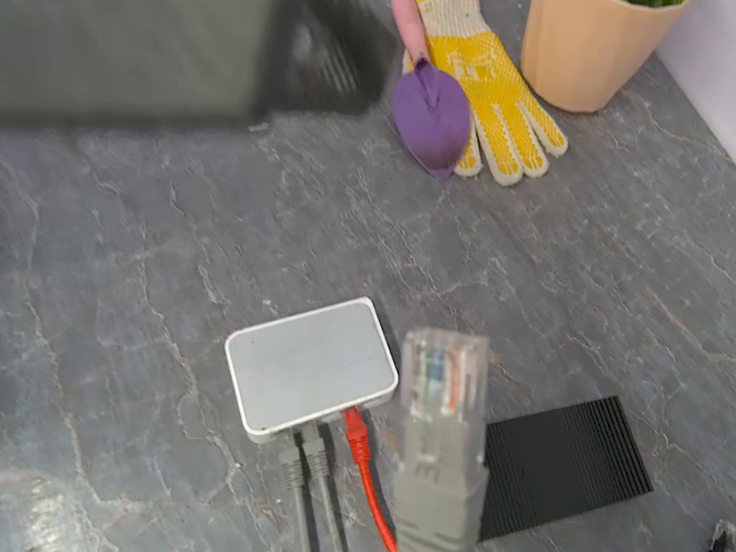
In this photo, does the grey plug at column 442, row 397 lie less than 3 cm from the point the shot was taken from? No
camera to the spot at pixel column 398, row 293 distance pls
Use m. About 0.405 m
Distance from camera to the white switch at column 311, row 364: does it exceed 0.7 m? No
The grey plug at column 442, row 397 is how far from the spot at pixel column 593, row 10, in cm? About 45.9 cm
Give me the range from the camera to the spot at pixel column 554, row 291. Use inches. About 16.5 in
